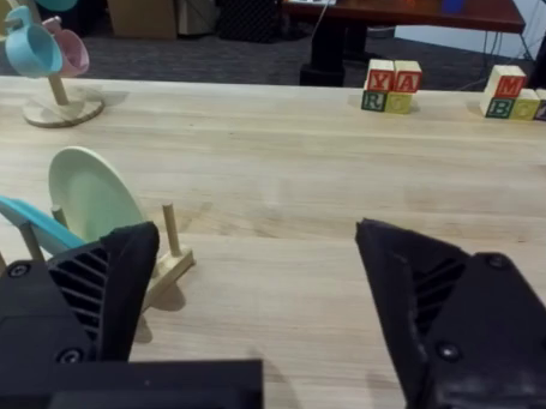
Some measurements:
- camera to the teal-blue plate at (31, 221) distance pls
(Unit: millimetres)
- 247 mm
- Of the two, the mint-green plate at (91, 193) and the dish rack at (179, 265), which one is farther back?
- The dish rack
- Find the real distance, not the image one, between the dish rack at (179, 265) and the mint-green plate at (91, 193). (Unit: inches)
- 3.7 in
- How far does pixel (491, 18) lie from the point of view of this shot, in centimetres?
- 118.3 cm
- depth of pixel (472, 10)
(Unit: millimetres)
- 1233 mm
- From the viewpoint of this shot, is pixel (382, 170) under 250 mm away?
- No
